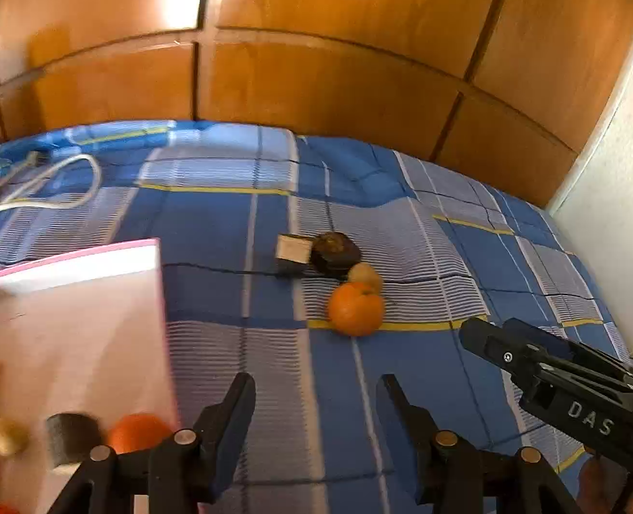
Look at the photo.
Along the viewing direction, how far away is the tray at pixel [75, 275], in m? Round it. Close to 0.18 metres.
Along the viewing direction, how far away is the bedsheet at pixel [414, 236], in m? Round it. Close to 0.29 metres.
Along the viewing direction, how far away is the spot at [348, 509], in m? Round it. Close to 0.12 metres.
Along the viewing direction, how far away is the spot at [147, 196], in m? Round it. Close to 0.27 metres.
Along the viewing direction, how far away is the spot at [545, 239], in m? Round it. Close to 0.42 metres.
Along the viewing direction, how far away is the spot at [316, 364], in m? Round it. Close to 0.19 metres.
